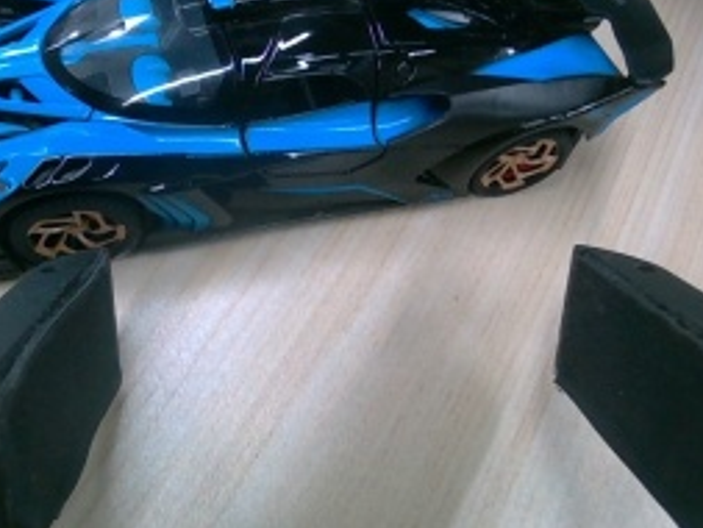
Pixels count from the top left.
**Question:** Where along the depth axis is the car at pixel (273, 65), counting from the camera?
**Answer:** 4.2 inches

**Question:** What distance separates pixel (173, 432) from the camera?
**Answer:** 4.0 inches

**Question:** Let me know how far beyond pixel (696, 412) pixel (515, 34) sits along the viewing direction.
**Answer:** 2.4 inches

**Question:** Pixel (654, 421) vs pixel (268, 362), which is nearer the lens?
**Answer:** Pixel (654, 421)

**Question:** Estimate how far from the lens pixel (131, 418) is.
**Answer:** 3.9 inches

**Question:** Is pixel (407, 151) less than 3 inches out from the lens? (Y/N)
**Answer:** N

